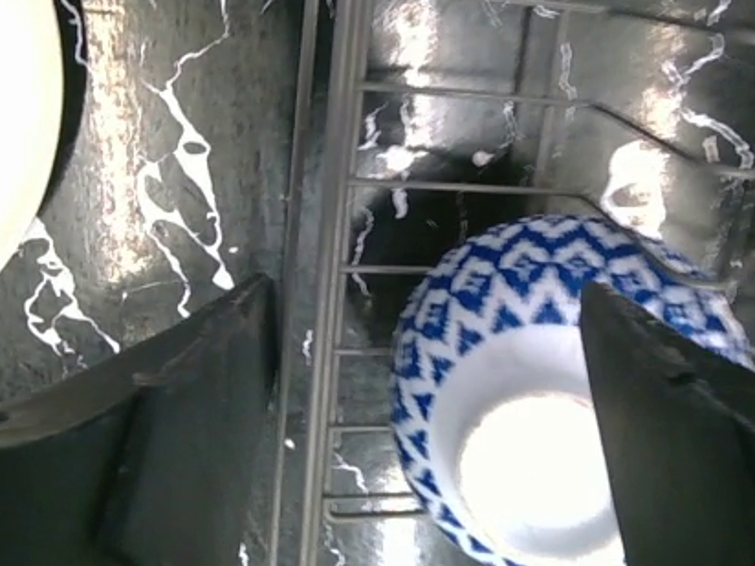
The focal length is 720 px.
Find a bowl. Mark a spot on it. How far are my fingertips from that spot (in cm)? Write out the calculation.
Where the fingertips would meet: pixel (435, 293), depth ≈ 14.9 cm
Bowl: pixel (497, 436), depth ≈ 17.9 cm
Forward = object depth - fingertip depth = 17.9 - 14.9 = 3.0 cm
Right of the fingertips ≈ 1.5 cm
Down from the fingertips ≈ 4.0 cm
Straight-line distance = √(forward² + right² + down²) = √(3.0² + 1.5² + 4.0²) = 5.2 cm
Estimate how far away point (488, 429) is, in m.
0.18
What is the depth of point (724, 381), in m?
0.09
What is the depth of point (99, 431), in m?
0.07
